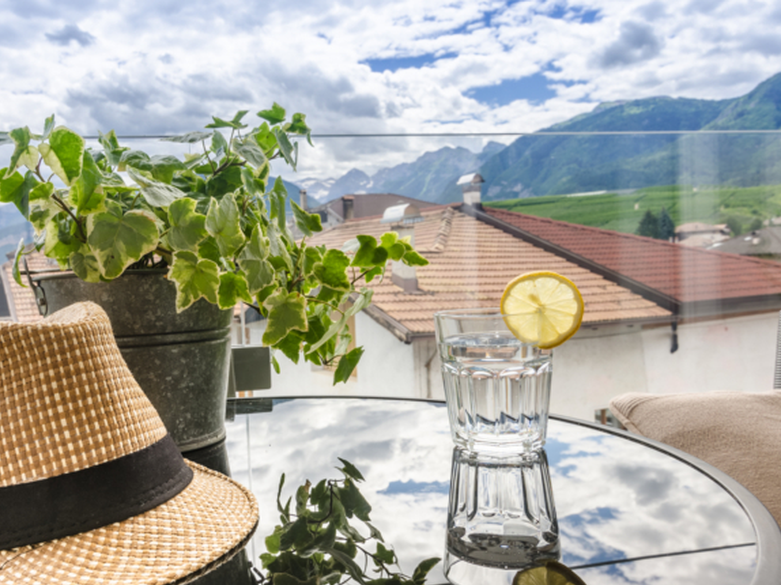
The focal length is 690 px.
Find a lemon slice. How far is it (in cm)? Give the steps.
Location: (542, 308)
Endpoints: (501, 297), (580, 317)
Span in pixels = sqrt((580 - 501)**2 + (317 - 297)**2) = 81 px
Actual span ~ 6.3 cm
Distance from the camera = focal length * actual span / span in pixels = 690 * 6.3 / 81 = 53.7 cm
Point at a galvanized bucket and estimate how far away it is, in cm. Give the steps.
Location: (161, 346)
Endpoints: (40, 272), (223, 410)
Span in pixels = sqrt((223 - 40)**2 + (410 - 272)**2) = 229 px
Actual span ~ 18.2 cm
Distance from the camera = focal length * actual span / span in pixels = 690 * 18.2 / 229 = 54.8 cm
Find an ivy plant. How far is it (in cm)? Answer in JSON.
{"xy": [197, 226], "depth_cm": 46.6}
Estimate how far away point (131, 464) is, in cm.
39.6
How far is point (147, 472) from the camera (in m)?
0.403
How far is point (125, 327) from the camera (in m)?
0.533
